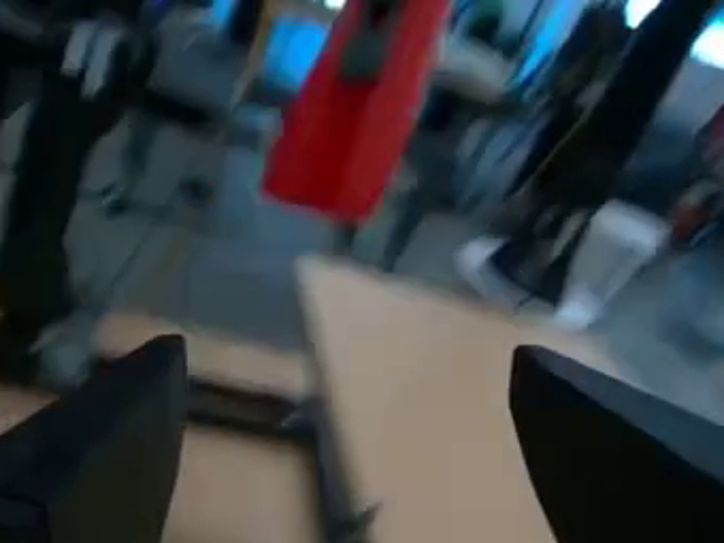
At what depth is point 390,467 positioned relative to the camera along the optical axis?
0.946 metres

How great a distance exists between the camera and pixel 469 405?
3.913 ft

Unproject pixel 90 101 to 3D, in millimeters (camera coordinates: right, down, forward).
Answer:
(-225, -141, 546)

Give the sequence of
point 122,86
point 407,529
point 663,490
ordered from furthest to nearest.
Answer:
point 407,529 > point 122,86 > point 663,490

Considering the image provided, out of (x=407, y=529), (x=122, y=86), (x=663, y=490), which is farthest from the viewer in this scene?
(x=407, y=529)

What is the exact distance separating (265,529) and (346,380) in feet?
1.177

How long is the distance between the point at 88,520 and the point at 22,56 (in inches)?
43.75

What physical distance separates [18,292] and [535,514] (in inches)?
29.41

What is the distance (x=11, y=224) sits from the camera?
62.1 centimetres

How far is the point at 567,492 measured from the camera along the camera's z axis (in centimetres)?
9.3

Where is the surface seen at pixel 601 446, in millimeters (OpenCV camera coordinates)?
(28, 20, 85)

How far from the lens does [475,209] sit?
3.657m

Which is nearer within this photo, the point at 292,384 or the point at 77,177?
the point at 77,177

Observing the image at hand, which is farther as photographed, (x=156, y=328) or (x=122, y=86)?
(x=156, y=328)

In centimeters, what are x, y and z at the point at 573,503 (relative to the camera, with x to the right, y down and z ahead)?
(2.6, 2.9, 9.2)

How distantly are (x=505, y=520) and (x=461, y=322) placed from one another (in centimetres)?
56.7

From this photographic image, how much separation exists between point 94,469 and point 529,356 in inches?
2.50

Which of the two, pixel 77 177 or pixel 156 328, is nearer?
pixel 77 177

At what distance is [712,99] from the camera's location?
11.975 feet

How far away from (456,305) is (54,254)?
104.2 centimetres

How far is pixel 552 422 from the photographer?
9.6cm

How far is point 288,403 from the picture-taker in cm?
95.0

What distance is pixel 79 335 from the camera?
82.1 centimetres
